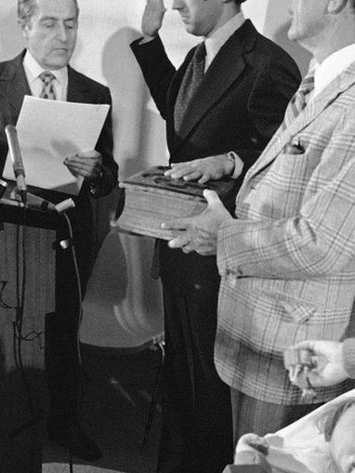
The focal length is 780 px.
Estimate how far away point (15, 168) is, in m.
1.770
